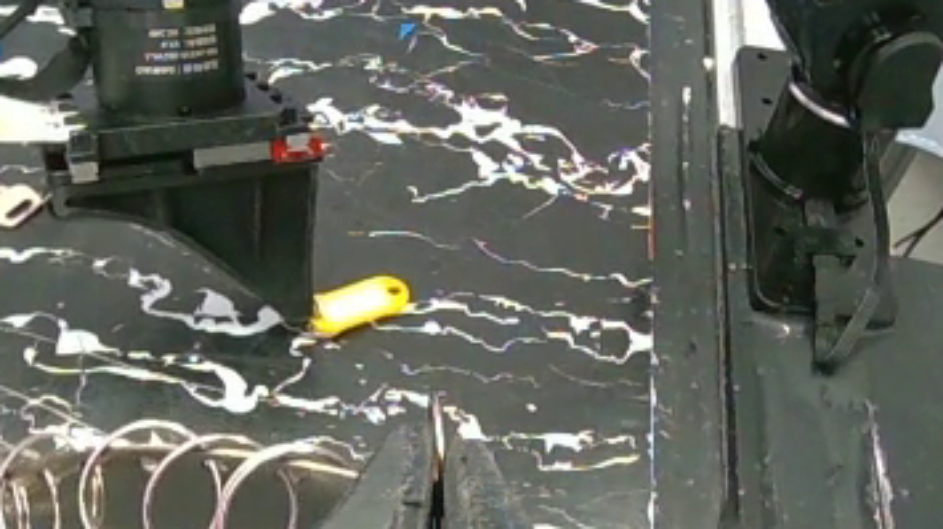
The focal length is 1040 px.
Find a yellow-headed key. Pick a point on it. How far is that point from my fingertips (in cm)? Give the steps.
Where the fingertips would meet: pixel (437, 457), depth ≈ 14.9 cm
Yellow-headed key: pixel (359, 304), depth ≈ 47.3 cm
Ahead = object depth - fingertip depth = 47.3 - 14.9 = 32.4 cm
Right of the fingertips ≈ -3.9 cm
Down from the fingertips ≈ -3.0 cm
Total distance = sqrt(ahead^2 + right^2 + down^2) = sqrt(32.4^2 + (-3.9)^2 + (-3.0)^2) = 32.8 cm
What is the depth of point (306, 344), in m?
0.464
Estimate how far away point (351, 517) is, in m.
0.108
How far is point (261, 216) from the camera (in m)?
0.418
